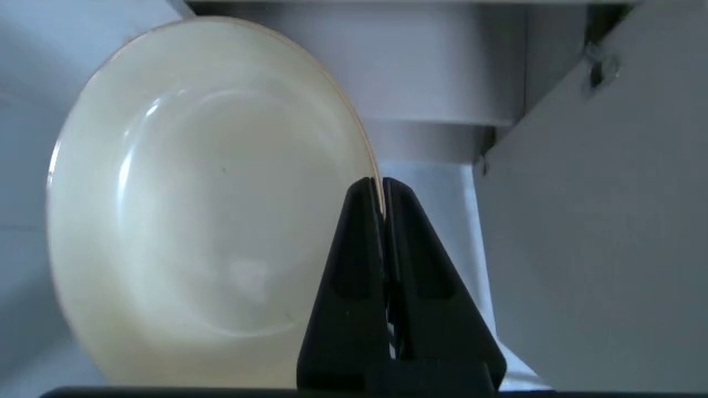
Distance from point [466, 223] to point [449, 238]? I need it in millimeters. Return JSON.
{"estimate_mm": 57}
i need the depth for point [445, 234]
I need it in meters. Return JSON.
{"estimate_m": 0.941}
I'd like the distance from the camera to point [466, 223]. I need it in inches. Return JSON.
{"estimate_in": 36.8}
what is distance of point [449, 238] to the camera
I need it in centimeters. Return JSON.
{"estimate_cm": 93.9}
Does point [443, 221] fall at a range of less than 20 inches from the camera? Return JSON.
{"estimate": false}
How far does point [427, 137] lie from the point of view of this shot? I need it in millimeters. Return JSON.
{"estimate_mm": 815}
